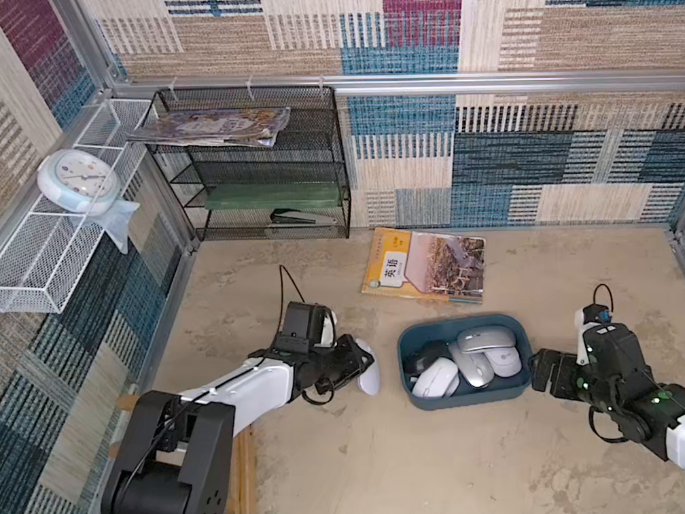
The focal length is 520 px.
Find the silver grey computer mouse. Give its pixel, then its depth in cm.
(478, 340), 99.2 cm
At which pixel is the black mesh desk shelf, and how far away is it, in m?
(272, 164), 1.129 m
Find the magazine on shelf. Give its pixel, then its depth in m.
(258, 126), 0.887 m
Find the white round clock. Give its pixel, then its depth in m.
(73, 181), 0.761 m
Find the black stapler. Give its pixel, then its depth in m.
(280, 216), 1.112 m
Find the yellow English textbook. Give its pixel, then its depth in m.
(438, 266), 1.145 m
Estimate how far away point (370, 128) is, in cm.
105.0
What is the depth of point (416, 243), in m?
1.192
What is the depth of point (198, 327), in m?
1.069
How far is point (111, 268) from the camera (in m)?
0.961
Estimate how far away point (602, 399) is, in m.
0.687
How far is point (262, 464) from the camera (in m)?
0.893
